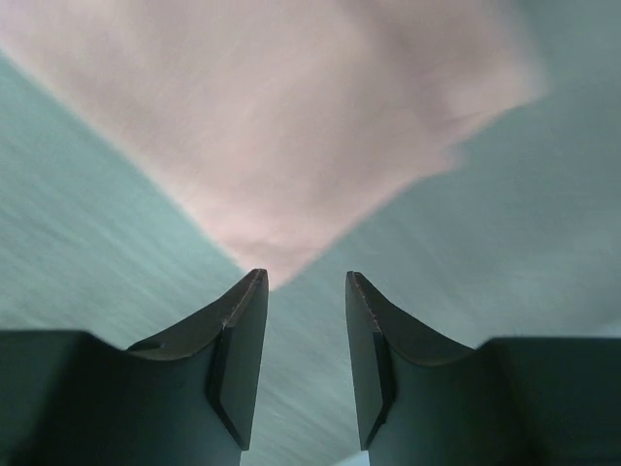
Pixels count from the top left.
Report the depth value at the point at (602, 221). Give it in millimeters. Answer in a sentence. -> It's roughly 213 millimetres from the lens.
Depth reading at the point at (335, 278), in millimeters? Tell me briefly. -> Somewhere near 228 millimetres.
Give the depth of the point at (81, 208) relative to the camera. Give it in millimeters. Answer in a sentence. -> It's about 201 millimetres away.
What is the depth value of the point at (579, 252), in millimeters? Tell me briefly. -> Depth: 223 millimetres.
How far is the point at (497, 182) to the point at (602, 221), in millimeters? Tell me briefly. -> About 71 millimetres.
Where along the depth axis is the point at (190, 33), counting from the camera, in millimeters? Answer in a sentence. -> The camera is 161 millimetres from the point at (190, 33).
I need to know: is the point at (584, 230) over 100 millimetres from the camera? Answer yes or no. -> Yes
